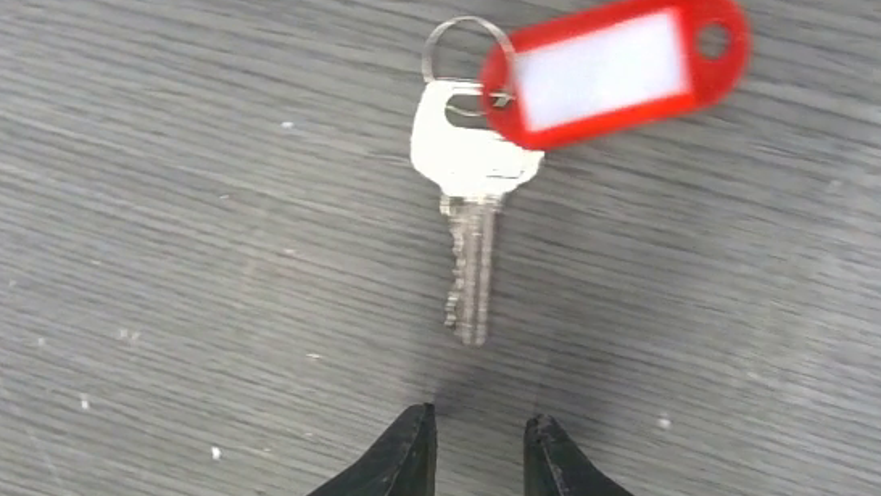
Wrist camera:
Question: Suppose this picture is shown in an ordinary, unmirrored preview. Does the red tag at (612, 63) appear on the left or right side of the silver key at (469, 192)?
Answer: Right.

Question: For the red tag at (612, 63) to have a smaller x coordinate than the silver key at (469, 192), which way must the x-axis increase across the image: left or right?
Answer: Left.

